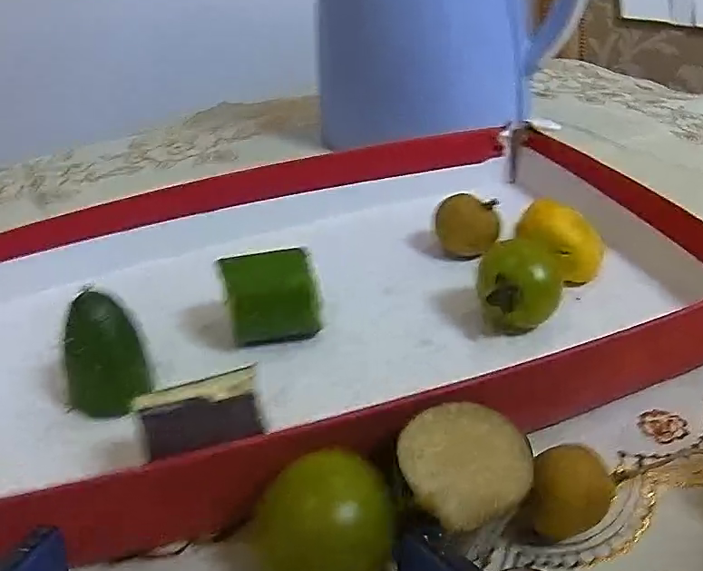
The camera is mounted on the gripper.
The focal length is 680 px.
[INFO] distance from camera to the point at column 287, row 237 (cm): 33.7
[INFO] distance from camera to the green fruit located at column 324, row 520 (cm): 14.8
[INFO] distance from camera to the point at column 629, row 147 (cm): 48.2
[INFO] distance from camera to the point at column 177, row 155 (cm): 49.4
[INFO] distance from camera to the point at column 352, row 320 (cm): 27.0
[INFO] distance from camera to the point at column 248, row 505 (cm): 16.9
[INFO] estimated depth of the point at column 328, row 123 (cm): 48.0
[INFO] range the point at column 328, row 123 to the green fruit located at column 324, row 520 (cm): 37.3
